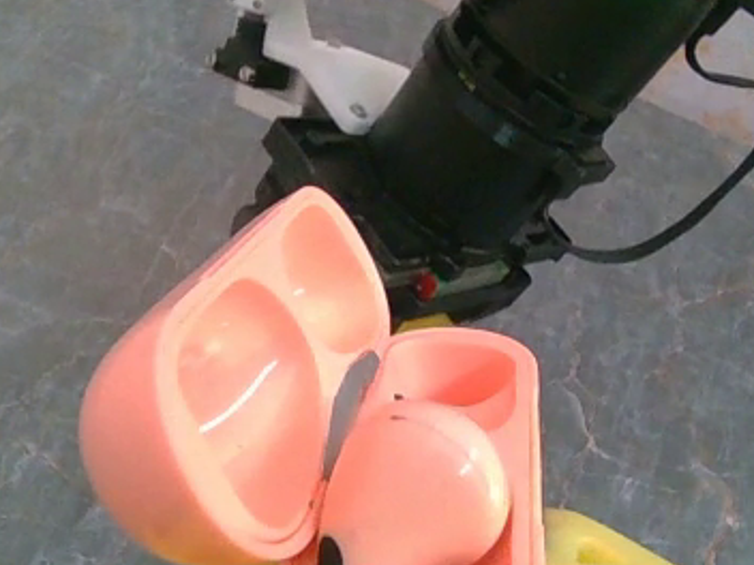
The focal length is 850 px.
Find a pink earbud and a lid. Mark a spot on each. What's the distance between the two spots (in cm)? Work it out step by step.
Pink earbud: pixel (416, 501), depth ≈ 6.4 cm
Lid: pixel (163, 471), depth ≈ 5.6 cm
Offset in the image plane ≈ 1.7 cm
Depth offset = 6.4 - 5.6 = 0.8 cm
Distance = √(offset in the image plane² + depth offset²) = √(1.7² + 0.8²) = 1.9 cm
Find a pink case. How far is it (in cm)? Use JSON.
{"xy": [240, 354], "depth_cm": 7.5}
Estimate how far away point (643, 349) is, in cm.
42.7
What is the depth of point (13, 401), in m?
0.33
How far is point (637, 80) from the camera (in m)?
0.22
